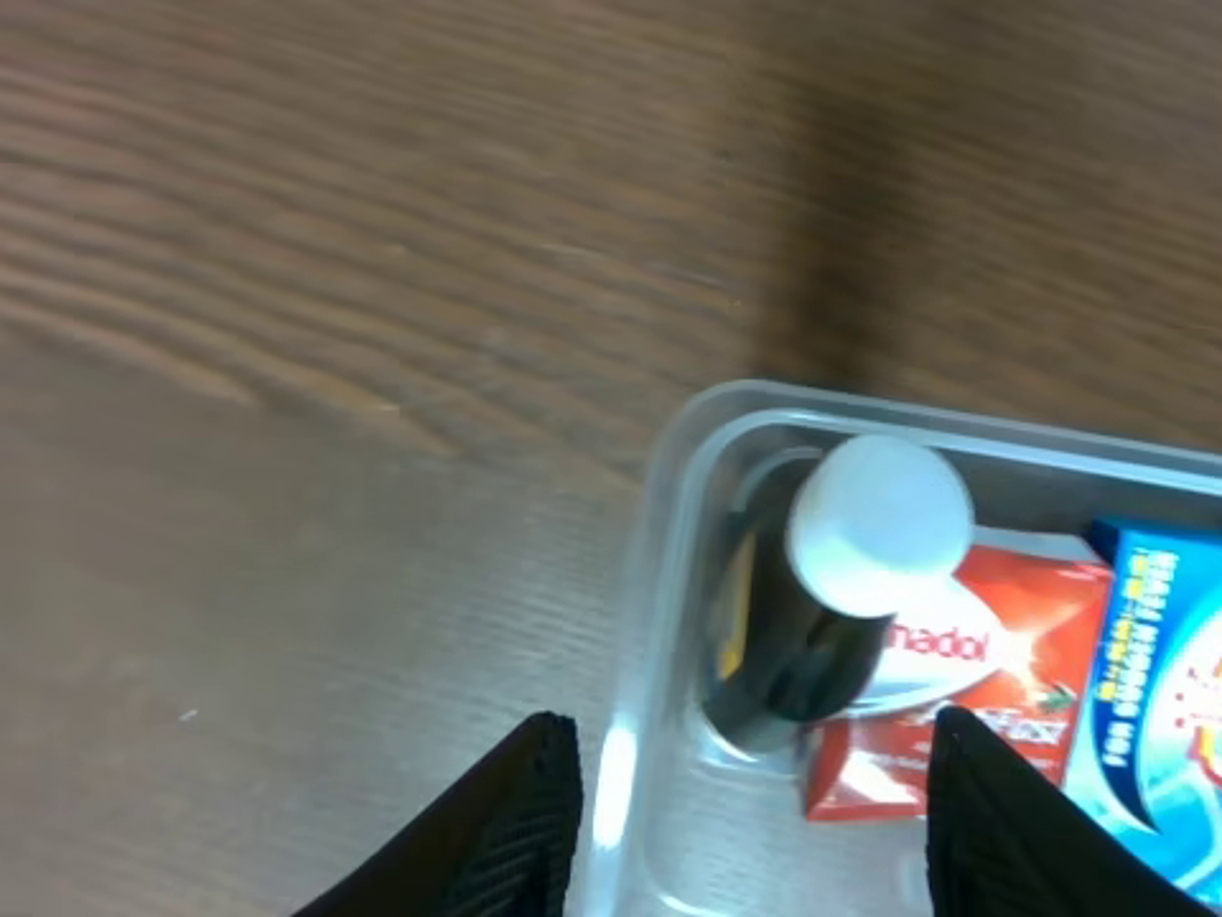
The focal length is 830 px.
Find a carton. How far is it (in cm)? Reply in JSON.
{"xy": [1215, 594], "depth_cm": 22.1}
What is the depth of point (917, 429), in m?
0.253
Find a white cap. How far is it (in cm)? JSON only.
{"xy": [882, 523], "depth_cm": 14.4}
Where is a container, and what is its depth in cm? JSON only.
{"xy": [706, 844], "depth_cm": 26.3}
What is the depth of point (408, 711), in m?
0.260
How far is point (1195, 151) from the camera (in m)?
0.246
